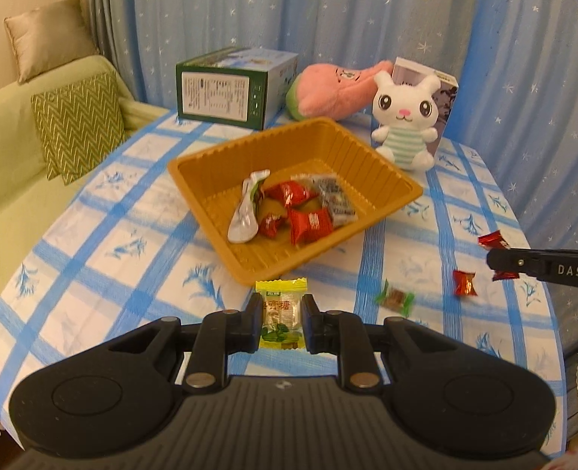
Of the point at (236,18) and the point at (390,324), nearest the camera position is the point at (390,324).
Comparing the point at (403,213) with the point at (173,241), the nearer to the camera is the point at (173,241).
The distance between the lens and the point at (372,127) is 0.625 m.
Looking through the camera, the point at (265,25) is about 0.677 m away.
The point at (424,53) appears at a camera distance of 0.523 m.
